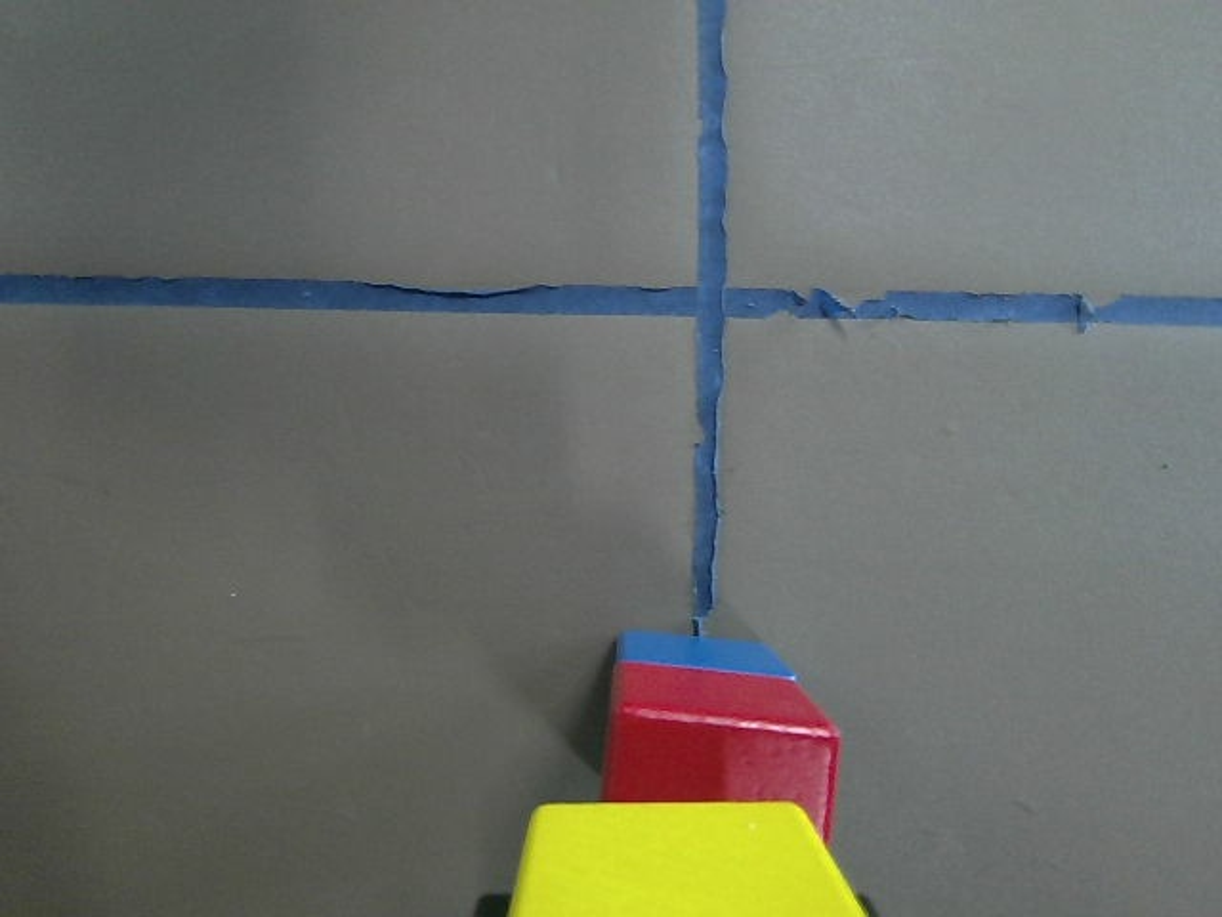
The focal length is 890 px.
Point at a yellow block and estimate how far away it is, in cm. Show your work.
Location: (596, 858)
Edges: (522, 859), (833, 859)
Size in the image = 833 − 522 = 311 px
Real size ≈ 4.9 cm
Distance from the camera = focal length × real size ÷ size in the image = 890 × 4.9 ÷ 311 = 14.0 cm
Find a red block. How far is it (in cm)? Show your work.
Location: (697, 734)
Edges: (610, 730), (837, 762)
Size in the image = √((837 − 610)² + (762 − 730)²) = 229 px
Real size ≈ 5.0 cm
Distance from the camera = focal length × real size ÷ size in the image = 890 × 5.0 ÷ 229 = 19.4 cm
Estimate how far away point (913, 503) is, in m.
0.30
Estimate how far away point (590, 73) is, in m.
0.30
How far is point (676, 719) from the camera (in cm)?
19.6
